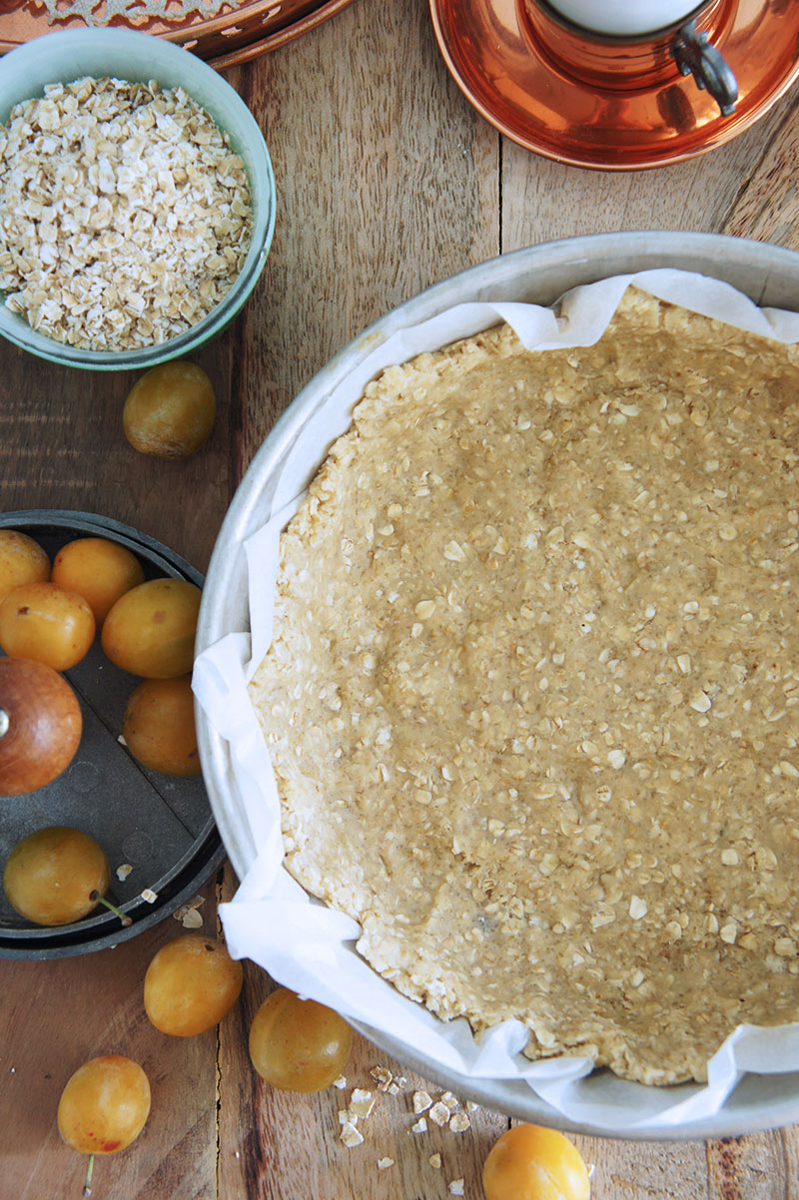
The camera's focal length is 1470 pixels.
**What's the depth to the surface at [497, 59]? A rough figure will do. Answer in a sentence.**
It's 46 cm away.

**Let me check the distance from the cup handle at [705, 66] to the mirabelle plum at [298, 1043]. A rough figure will do. Tell me briefly.**
Just about 31 cm.

**please estimate depth for the mirabelle plum at [298, 1043]
A rough figure will do. Answer in a sentence.**
It's about 43 cm away.

**Estimate the distance that separates the surface at [649, 586] and the surface at [497, 59]. A rough figure will do. Tell me briefly.**
Just about 17 cm.

**Please report the distance between the lens and the surface at [33, 111]. A rough figure will do. Tell me briefly.**
Close to 45 cm.

**i need the depth for the cup handle
A rough figure will do. Tell me briefly.**
Close to 42 cm.

**What depth would a depth sensor at the camera report for the surface at [649, 586]? A rough figure will do. Tell me briefly.**
Roughly 45 cm.

